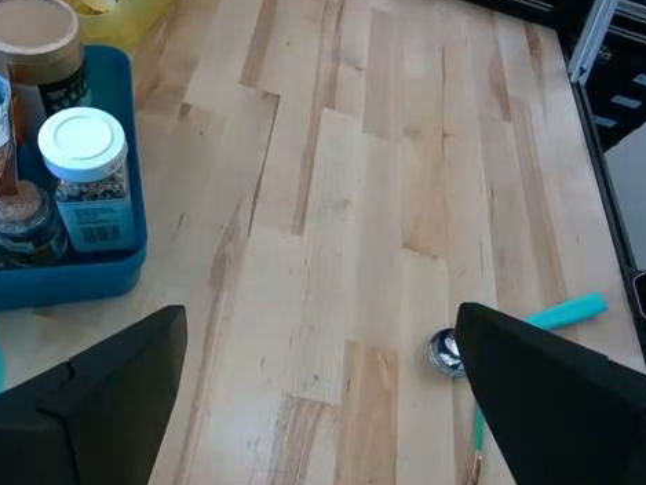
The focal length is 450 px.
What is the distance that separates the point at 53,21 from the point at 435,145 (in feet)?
1.18

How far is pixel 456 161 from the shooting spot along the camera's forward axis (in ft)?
1.55

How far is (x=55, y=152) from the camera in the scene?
22.4cm

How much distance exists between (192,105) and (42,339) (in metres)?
0.24

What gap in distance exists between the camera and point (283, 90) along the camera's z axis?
45.2 centimetres

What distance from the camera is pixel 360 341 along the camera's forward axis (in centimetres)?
34.5

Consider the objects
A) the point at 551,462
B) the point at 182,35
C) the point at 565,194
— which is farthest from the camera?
the point at 565,194

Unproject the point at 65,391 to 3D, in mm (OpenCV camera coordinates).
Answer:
(-37, 22, 61)

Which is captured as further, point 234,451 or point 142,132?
point 142,132

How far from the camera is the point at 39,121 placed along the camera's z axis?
285 millimetres

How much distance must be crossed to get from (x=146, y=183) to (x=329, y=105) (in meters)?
0.21

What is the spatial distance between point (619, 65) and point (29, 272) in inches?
32.09

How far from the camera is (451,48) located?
57.1 centimetres

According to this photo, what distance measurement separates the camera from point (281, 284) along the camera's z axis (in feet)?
1.14

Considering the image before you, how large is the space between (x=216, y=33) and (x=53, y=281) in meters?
0.33

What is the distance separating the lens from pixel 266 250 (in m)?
0.36

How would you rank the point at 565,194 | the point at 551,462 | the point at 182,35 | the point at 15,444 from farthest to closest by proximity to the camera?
the point at 565,194 → the point at 182,35 → the point at 551,462 → the point at 15,444

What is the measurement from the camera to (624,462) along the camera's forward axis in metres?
0.07

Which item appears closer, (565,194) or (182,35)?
(182,35)

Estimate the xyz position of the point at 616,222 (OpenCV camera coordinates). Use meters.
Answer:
(0.306, -0.021, 0.493)

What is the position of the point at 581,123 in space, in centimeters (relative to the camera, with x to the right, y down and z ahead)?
(31.5, -14.6, 57.2)

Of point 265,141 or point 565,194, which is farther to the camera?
point 565,194

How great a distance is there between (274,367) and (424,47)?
436 mm
